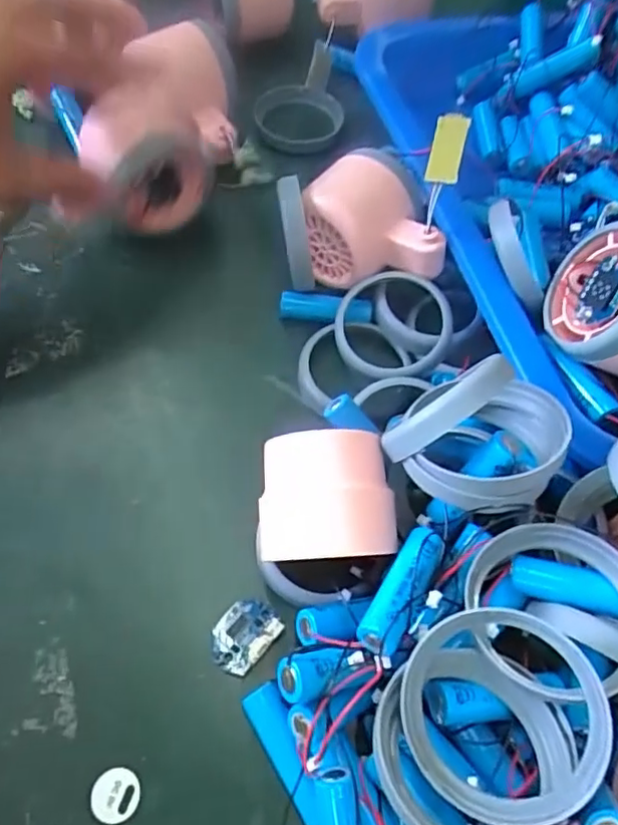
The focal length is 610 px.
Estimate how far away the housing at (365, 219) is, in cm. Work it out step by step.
Opposite edges: (307, 238), (445, 238)
True span ≈ 7.1 cm
Span in the image = 445 − 307 = 138 px
Depth = focal length × true span / span in the image = 610 × 7.1 / 138 = 31.4 cm
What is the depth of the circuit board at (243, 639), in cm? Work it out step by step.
Opposite edges: (270, 606), (217, 665)
True span ≈ 3.2 cm
Span in the image = √((270 − 217)² + (665 − 606)²) = 79 px
Depth = focal length × true span / span in the image = 610 × 3.2 / 79 = 24.7 cm
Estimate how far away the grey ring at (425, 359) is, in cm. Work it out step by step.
Opposite edges: (333, 327), (452, 326)
True span ≈ 6.0 cm
Span in the image = √((452 − 333)² + (327 − 326)²) = 119 px
Depth = focal length × true span / span in the image = 610 × 6.0 / 119 = 30.8 cm
